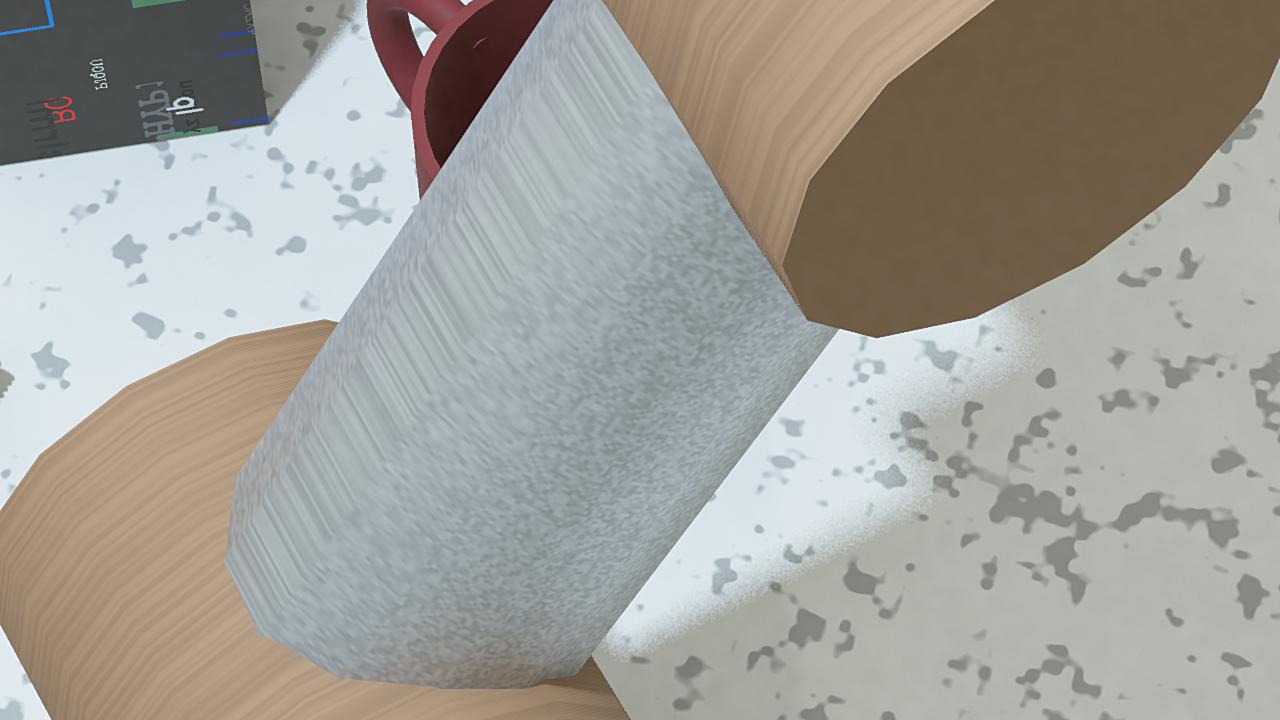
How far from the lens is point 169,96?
1106mm

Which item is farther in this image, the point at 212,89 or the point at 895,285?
the point at 212,89

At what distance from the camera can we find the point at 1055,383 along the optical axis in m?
1.08

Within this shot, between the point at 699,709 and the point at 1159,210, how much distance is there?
17.5 cm

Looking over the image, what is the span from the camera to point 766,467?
1073 millimetres

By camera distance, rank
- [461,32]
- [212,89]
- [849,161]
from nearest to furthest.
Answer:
[849,161] → [461,32] → [212,89]

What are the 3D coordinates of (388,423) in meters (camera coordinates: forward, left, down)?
(0.810, 0.045, 0.011)

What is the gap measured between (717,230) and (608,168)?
21 millimetres

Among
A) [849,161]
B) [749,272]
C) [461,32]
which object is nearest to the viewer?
[849,161]

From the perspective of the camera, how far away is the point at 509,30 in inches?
41.51

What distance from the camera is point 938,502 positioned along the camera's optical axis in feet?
3.50

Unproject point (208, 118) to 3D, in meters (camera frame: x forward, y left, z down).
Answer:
(1.117, 0.106, -0.059)

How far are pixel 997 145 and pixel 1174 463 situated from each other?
34.9 centimetres

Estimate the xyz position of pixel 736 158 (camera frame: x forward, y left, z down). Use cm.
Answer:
(73.2, -1.5, -3.2)

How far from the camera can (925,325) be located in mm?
773

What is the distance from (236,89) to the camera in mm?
1109

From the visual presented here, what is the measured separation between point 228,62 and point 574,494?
0.32m

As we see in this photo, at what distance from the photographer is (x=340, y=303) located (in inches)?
43.23

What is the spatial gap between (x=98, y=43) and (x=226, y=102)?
43 millimetres

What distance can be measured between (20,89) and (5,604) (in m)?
0.23

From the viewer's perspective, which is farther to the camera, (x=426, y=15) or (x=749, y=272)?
(x=426, y=15)

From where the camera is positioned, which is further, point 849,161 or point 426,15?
point 426,15

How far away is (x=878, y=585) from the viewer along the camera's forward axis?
1.06 m
